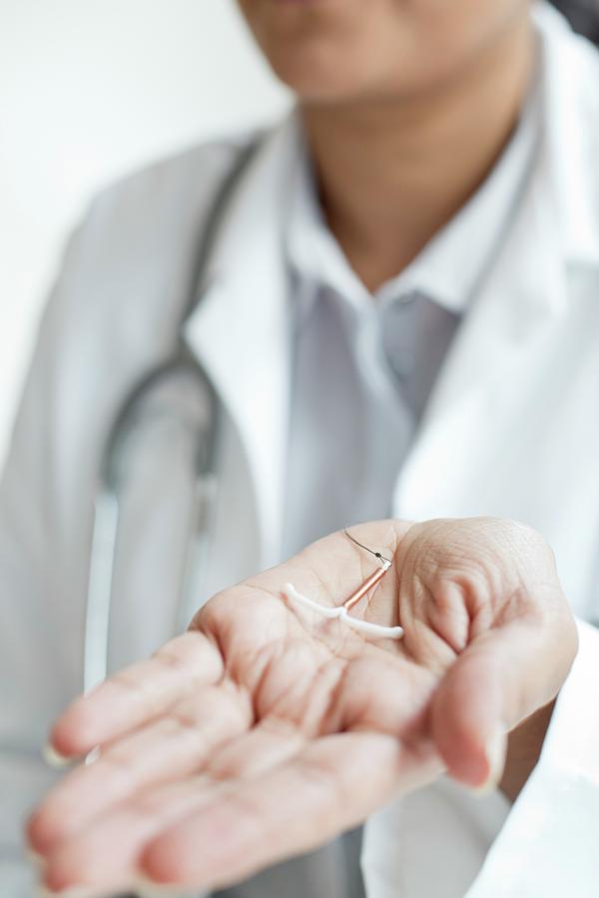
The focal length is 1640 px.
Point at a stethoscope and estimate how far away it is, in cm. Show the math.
Pixel: (123, 455)
Edge pixels: (87, 690), (255, 140)
Span in the image = √((255 − 87)² + (690 − 140)²) = 575 px
Physical span ≈ 32.0 cm
Depth = focal length × physical span ÷ span in the image = 1640 × 32.0 ÷ 575 = 91.3 cm
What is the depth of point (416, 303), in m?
0.92
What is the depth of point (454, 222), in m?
0.90
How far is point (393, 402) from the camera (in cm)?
90.6
